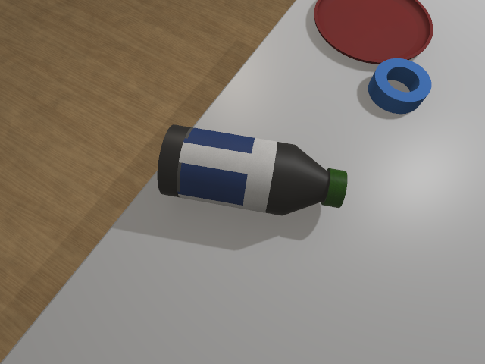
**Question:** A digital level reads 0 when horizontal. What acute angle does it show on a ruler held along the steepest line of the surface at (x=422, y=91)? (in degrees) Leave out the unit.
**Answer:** 1

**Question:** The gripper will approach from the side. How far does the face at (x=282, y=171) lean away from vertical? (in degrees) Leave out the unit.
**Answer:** 74

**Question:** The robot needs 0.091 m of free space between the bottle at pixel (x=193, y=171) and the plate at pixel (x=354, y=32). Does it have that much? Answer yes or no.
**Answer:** Yes

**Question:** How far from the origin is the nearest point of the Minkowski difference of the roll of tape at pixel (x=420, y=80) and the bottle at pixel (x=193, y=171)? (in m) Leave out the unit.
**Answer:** 0.106

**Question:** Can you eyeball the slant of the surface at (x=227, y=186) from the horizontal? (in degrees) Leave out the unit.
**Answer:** 51

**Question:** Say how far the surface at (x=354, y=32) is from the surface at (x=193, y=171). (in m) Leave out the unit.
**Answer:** 0.266

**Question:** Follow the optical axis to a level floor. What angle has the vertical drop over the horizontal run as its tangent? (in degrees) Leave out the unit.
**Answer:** 65

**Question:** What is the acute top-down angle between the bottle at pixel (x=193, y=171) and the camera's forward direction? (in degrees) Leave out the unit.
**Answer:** 83

